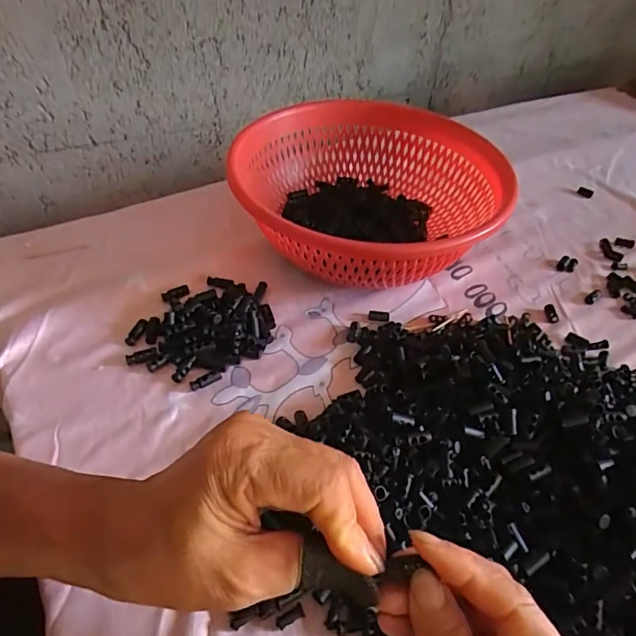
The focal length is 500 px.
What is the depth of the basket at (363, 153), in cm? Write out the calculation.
Opposite edges: (225, 167), (516, 204)
Physical span ≈ 29.0 cm
Span in pixels = √((516 − 225)² + (204 − 167)²) = 293 px
Distance from the camera = focal length × physical span ÷ span in pixels = 500 × 29.0 ÷ 293 = 49.5 cm
